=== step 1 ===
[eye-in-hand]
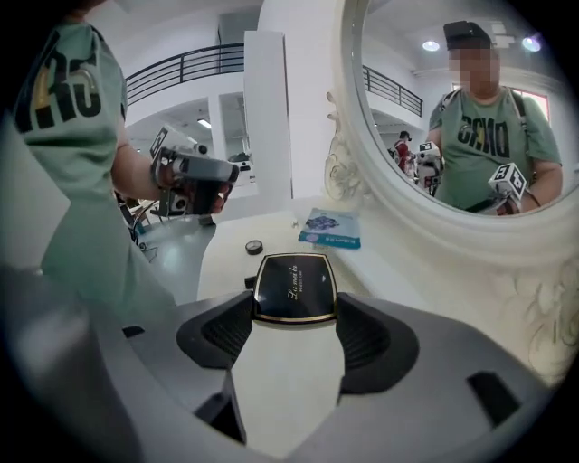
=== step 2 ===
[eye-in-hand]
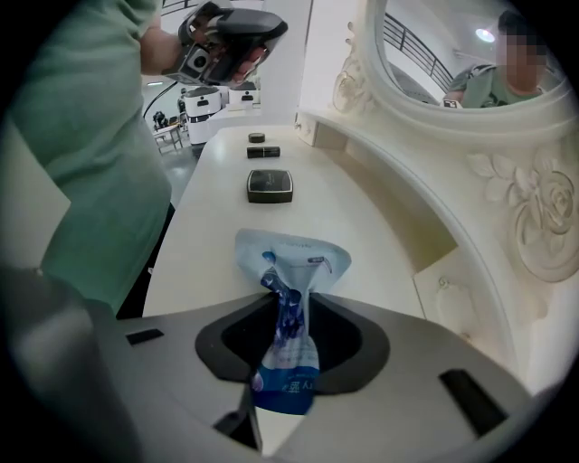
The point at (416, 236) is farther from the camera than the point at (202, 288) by 0.074m.
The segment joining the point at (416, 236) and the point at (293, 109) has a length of 1.037m.
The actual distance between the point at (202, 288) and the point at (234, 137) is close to 0.456m.
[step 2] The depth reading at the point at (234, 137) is 0.380m.
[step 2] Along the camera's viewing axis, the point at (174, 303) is 0.094m out.
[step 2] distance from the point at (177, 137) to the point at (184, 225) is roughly 3.843m
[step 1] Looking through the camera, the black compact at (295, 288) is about 0.096m away.
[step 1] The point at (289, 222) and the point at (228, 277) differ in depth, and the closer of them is the point at (228, 277).
